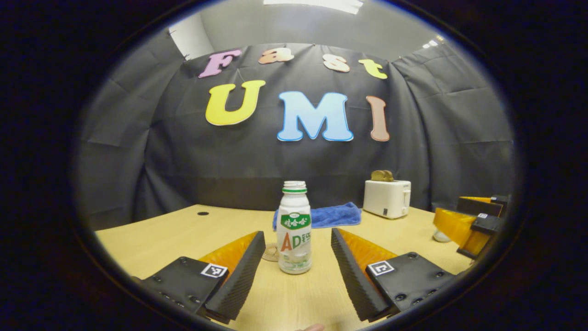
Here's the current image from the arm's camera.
Between pixel column 312, row 231 and pixel column 290, row 61, the nearer to the camera turns out to be pixel column 312, row 231.
In this image, the depth of pixel column 353, row 196 is roughly 723 mm.
The camera sees pixel column 194, row 208 at a depth of 674 mm.
Looking at pixel column 234, row 197 and pixel column 342, row 247, what sits nearer the lens is pixel column 342, row 247.
